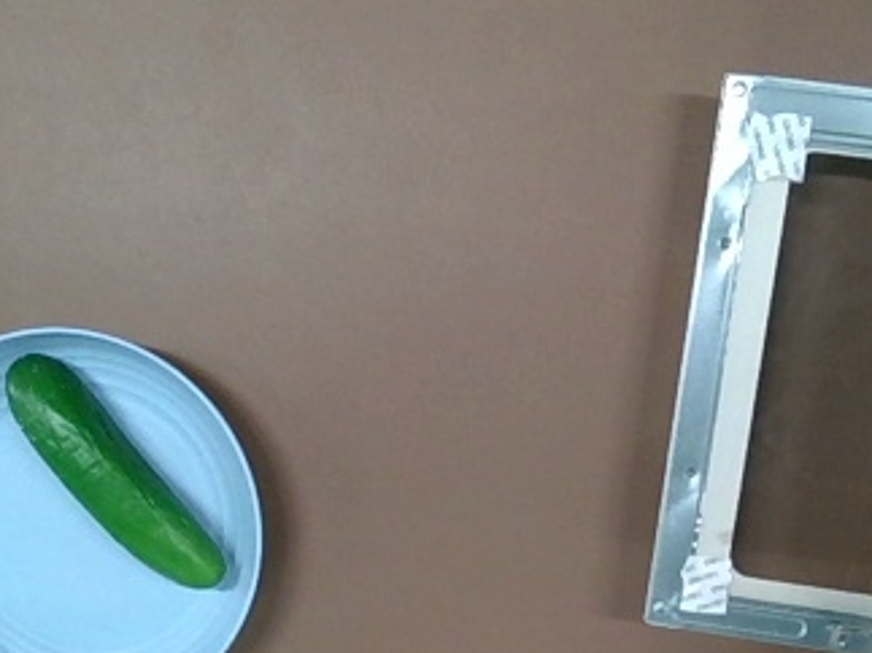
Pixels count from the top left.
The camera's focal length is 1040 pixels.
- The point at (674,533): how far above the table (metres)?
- 0.031 metres
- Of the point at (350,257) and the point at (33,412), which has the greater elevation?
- the point at (33,412)
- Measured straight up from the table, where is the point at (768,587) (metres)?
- 0.028 metres
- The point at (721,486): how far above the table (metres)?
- 0.033 metres
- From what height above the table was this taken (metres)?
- 0.586 metres
